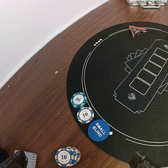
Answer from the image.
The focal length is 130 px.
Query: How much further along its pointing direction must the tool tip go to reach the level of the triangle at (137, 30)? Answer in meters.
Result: About 0.37 m.
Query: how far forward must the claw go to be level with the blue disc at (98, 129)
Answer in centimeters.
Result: About 15 cm.
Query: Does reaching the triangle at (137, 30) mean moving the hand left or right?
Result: Right.
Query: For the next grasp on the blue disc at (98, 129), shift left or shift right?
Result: Right.
